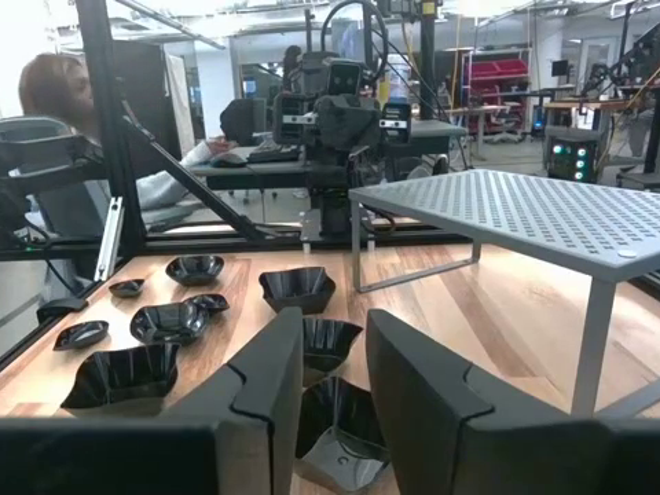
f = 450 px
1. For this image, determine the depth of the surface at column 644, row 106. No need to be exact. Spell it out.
fourteen feet
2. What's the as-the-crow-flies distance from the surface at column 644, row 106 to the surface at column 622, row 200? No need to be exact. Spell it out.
fifteen feet
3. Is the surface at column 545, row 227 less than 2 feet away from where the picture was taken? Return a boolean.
true
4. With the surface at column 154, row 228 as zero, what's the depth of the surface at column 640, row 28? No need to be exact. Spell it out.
twelve feet
